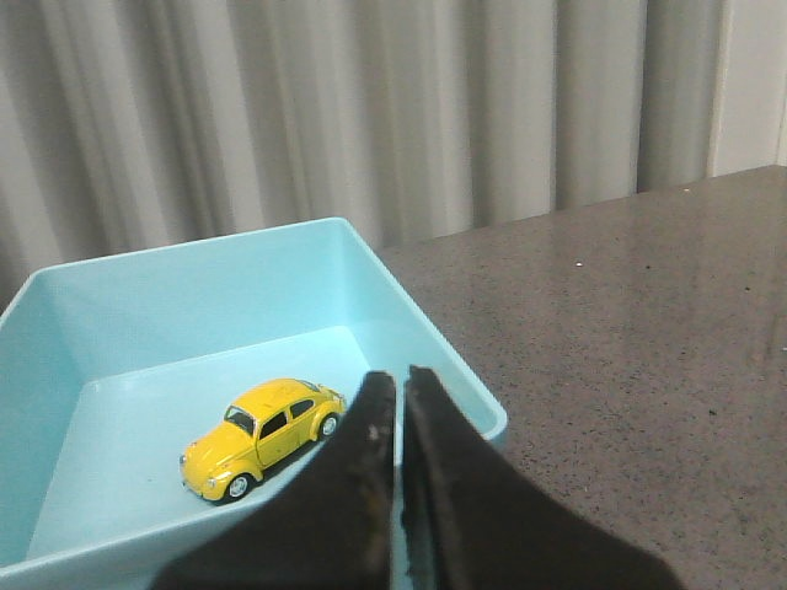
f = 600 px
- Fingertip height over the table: 18 cm
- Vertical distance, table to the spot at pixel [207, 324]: 3 cm
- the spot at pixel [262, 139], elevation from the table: 14 cm
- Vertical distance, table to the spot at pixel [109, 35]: 25 cm
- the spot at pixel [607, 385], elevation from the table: 0 cm
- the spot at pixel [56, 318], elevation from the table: 7 cm
